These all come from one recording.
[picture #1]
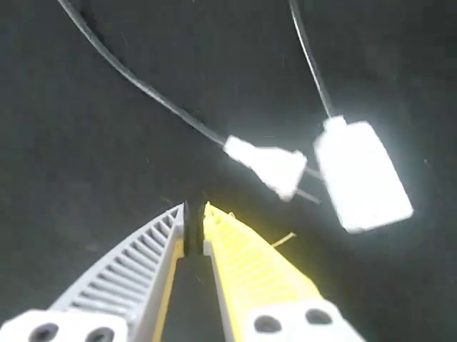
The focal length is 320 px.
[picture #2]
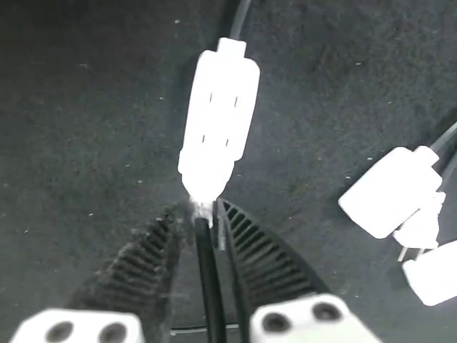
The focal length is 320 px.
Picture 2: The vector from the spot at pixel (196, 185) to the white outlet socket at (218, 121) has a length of 1.2 in.
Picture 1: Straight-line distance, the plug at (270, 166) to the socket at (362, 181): 1.9 in.
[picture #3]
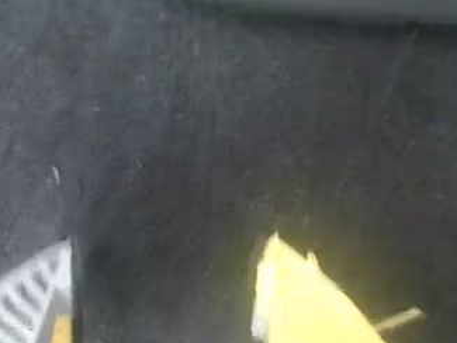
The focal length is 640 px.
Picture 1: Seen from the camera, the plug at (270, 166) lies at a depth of 7.1 in.
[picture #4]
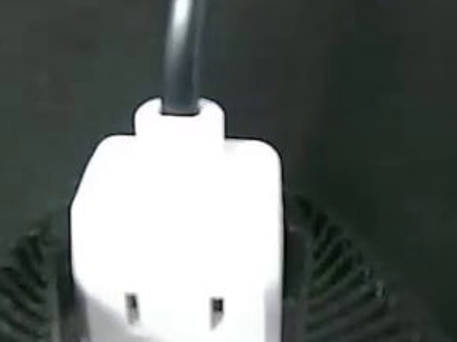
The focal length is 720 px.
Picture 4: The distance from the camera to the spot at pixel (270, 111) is 5.9 in.
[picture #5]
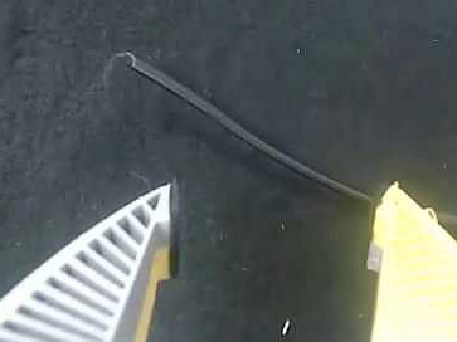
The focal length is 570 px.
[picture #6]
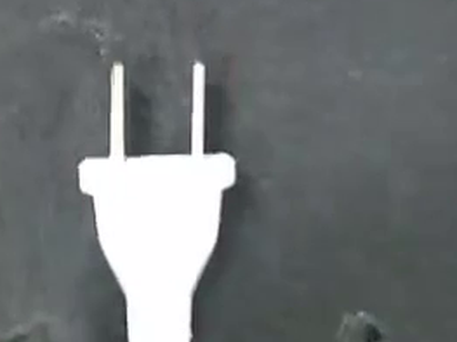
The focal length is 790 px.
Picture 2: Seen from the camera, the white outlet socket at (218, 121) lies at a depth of 5.9 in.
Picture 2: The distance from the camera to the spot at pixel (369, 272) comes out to 9.3 in.
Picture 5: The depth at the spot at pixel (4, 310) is 3.5 in.
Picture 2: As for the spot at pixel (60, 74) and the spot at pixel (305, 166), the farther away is the spot at pixel (305, 166).
